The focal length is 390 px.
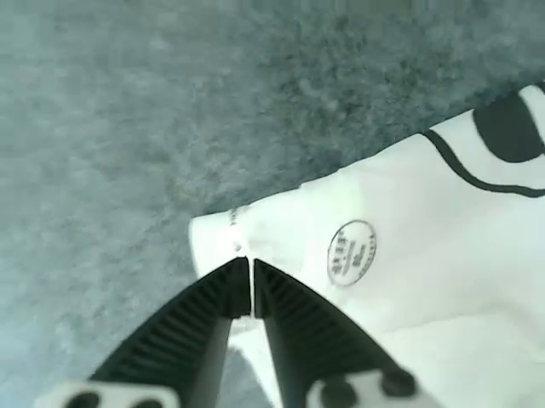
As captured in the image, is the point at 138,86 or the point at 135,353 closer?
the point at 135,353

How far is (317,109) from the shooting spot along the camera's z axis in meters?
0.162

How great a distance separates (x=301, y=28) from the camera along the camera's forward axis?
152 millimetres

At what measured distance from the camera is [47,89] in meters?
0.164

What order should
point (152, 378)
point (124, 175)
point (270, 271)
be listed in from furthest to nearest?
point (124, 175) > point (270, 271) > point (152, 378)

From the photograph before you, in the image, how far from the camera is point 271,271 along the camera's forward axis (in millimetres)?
126

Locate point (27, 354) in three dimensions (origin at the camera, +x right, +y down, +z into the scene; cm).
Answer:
(-13.1, 8.5, 21.3)

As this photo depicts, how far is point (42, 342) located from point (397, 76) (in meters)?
0.221

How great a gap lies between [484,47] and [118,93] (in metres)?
0.148

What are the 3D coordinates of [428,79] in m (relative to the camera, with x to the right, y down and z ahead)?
(0.066, -0.049, 0.157)

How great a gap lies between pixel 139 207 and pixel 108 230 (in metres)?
0.020

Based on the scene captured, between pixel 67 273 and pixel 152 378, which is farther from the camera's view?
pixel 67 273

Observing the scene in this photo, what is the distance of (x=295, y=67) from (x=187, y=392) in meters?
0.125

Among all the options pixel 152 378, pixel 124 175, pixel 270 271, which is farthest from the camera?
pixel 124 175

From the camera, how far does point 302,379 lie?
0.267 ft

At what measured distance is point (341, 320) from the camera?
0.323 feet

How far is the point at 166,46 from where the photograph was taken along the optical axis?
0.156 meters

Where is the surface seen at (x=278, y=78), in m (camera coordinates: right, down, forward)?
(0.006, -0.050, 0.159)

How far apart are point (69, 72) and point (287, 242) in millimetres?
115

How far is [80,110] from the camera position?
6.54 inches

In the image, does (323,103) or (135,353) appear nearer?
(135,353)

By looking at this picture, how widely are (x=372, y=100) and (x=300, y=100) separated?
30 mm

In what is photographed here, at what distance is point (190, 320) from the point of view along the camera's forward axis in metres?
0.100
